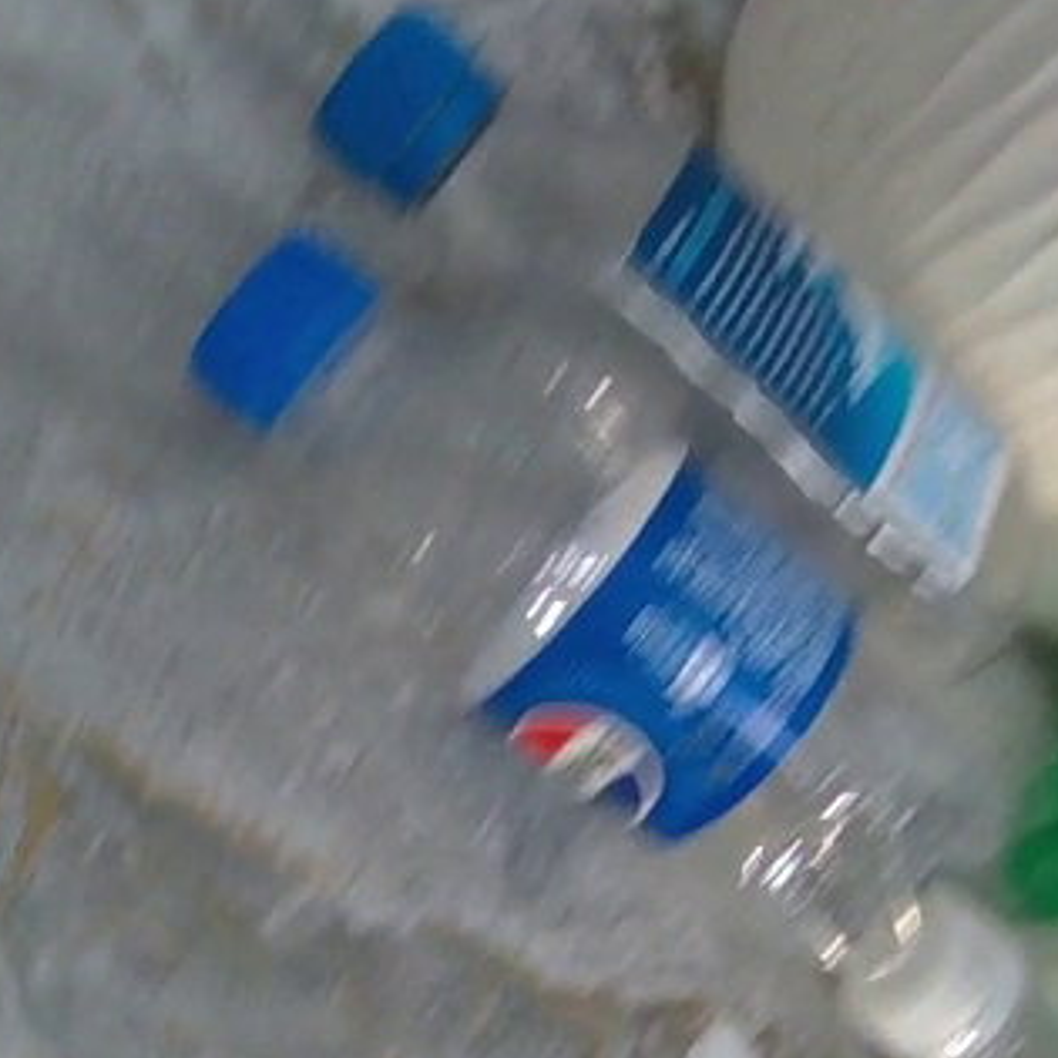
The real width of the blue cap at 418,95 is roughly 0.024 m.
